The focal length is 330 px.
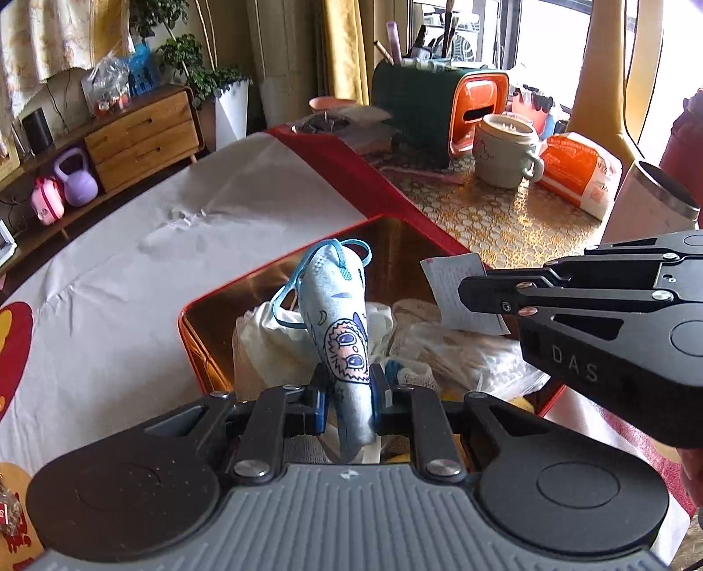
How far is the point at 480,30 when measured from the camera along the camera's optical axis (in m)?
1.540

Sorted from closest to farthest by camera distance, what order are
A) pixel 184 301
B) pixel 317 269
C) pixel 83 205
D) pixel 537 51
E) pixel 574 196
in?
pixel 317 269, pixel 184 301, pixel 574 196, pixel 83 205, pixel 537 51

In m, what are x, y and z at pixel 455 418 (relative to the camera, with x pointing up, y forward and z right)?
(-0.037, 0.089, 0.032)

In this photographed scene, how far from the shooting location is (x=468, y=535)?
0.040 m

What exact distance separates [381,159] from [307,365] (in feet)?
1.231

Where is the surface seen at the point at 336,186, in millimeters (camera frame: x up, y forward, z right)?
(113, 340, -13)

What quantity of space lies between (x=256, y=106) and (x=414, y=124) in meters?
1.485

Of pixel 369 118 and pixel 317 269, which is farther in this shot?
pixel 369 118

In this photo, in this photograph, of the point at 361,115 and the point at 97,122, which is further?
the point at 97,122

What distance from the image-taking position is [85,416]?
0.197 meters

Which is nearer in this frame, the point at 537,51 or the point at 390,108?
the point at 390,108

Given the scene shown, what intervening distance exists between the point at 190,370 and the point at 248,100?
165.8 centimetres

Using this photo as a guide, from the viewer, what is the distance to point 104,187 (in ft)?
3.585

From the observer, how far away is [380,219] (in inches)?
9.71

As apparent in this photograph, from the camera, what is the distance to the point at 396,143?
43.8 centimetres

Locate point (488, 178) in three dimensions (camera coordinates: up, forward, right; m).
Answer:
(0.151, 0.391, 0.186)

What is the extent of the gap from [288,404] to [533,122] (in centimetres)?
259.2

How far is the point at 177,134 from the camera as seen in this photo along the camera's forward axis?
3.946ft

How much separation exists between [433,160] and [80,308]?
1.637 ft

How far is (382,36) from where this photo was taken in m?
1.186

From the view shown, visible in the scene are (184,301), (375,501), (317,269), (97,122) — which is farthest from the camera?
(97,122)

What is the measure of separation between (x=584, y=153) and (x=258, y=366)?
18.88 inches

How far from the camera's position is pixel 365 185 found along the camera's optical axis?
33.3 centimetres
